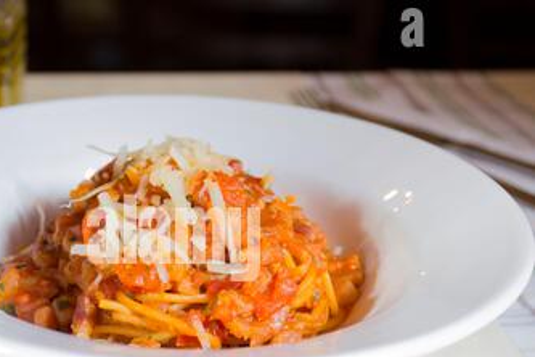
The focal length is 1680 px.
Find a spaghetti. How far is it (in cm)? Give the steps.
Pixel: (180, 283)
Edge pixels: (7, 258), (360, 264)
Size in the image = sqrt((360 - 7)**2 + (264 - 258)**2) = 353 px
Actual size ~ 13.5 cm
Depth = focal length * actual size / size in the image = 1680 * 13.5 / 353 = 64.2 cm
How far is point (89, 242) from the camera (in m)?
0.631
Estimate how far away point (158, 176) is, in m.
0.638
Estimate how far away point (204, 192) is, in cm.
63.7
